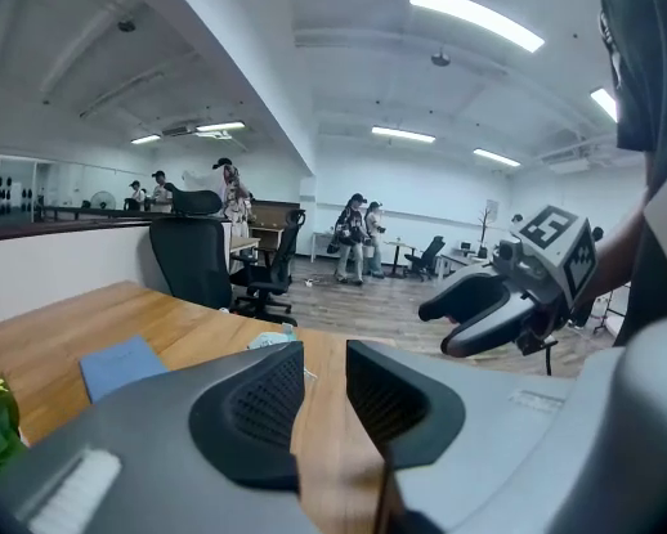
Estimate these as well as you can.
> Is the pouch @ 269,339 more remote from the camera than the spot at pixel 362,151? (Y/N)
N
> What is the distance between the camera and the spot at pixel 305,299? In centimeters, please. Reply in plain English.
Close to 259 centimeters.
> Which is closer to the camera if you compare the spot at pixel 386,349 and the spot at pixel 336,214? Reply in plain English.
I'd say the spot at pixel 386,349.
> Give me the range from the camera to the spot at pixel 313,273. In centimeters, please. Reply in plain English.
The depth is 373 centimeters.
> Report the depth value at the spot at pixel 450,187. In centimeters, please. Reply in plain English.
Depth: 418 centimeters.
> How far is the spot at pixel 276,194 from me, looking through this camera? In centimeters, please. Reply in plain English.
I'd say 422 centimeters.
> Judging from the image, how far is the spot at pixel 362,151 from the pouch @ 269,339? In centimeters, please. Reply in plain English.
Close to 467 centimeters.
